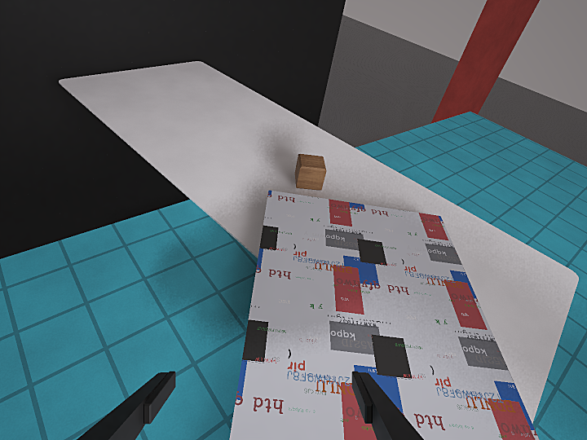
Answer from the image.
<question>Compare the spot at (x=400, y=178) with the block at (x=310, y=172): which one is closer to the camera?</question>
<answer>Of the spot at (x=400, y=178) and the block at (x=310, y=172), the lower depth value goes to the block at (x=310, y=172).</answer>
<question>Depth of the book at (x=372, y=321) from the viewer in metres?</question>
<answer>The book at (x=372, y=321) lies at roughly 0.211 m from the camera.</answer>
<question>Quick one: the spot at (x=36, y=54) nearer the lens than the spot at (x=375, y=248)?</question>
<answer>Nope</answer>
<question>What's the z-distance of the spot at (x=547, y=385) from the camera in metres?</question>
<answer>The camera is separated from the spot at (x=547, y=385) by 0.213 m.</answer>
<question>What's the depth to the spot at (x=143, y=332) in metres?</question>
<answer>The scene depth at the spot at (x=143, y=332) is 0.197 m.</answer>
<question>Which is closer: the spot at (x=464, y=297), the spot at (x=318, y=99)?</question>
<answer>For the spot at (x=464, y=297) versus the spot at (x=318, y=99), closer to the camera is the spot at (x=464, y=297).</answer>
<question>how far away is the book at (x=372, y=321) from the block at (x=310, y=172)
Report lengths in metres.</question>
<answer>Between the block at (x=310, y=172) and the book at (x=372, y=321), the distance is 0.149 m.</answer>
